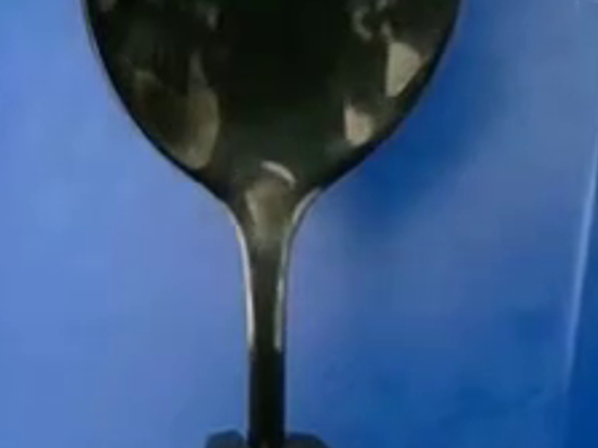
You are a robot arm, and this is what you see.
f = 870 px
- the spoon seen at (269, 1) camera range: 10cm
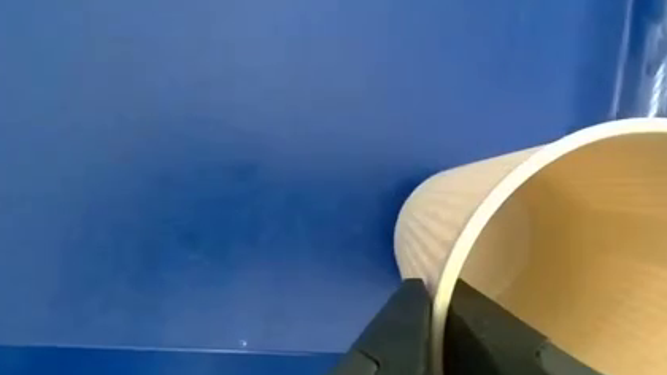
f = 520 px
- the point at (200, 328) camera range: 18cm
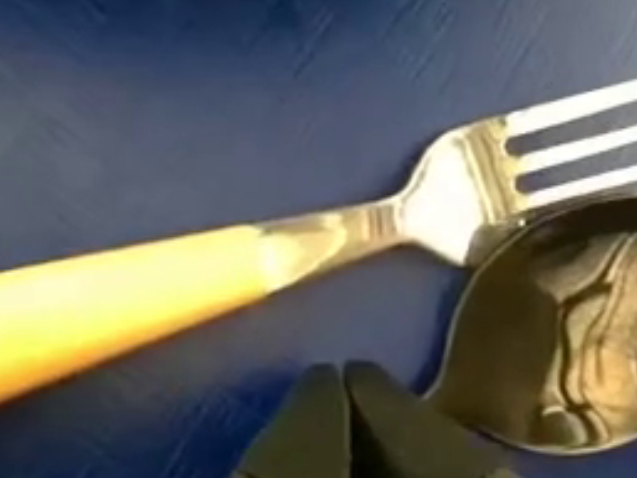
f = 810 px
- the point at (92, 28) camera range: 11cm
